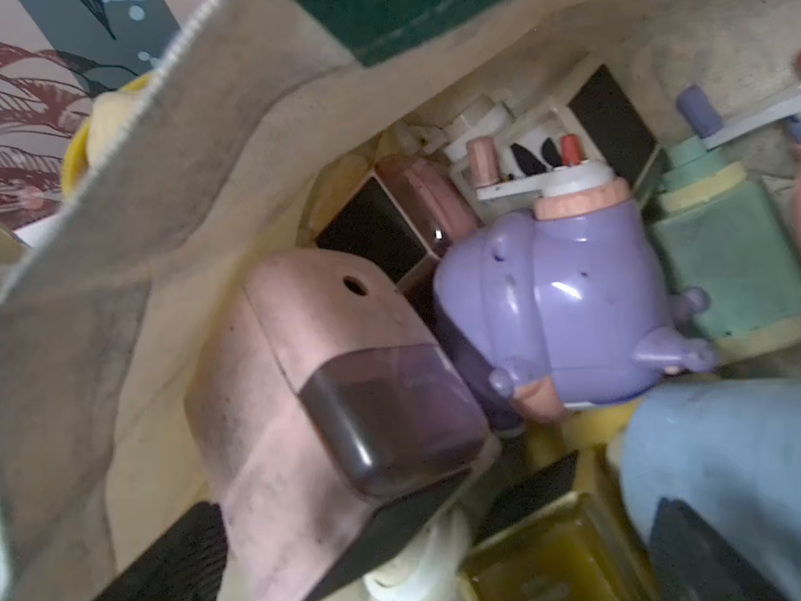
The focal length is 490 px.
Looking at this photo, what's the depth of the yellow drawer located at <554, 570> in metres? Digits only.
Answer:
0.149
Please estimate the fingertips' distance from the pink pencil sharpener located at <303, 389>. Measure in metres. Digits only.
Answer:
0.050
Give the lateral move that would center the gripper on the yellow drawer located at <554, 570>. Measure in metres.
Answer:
right by 0.034
